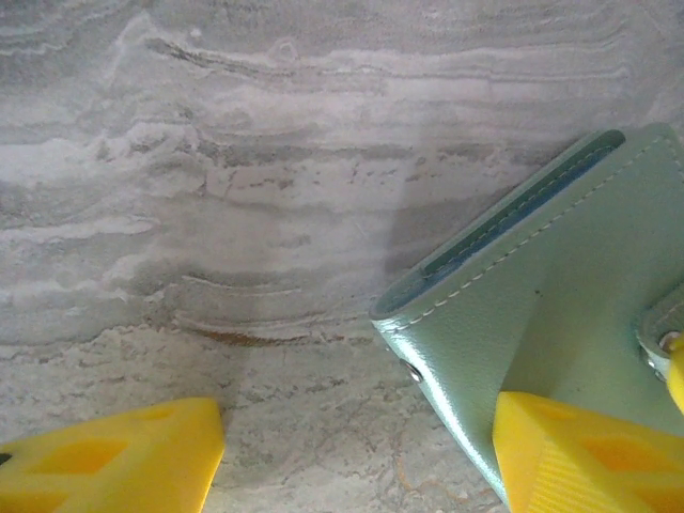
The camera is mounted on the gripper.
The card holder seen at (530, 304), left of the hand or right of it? right
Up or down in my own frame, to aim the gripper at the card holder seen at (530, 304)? up
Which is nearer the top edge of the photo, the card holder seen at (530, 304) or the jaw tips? the card holder seen at (530, 304)
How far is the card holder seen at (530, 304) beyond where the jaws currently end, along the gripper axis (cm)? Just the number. 0.5
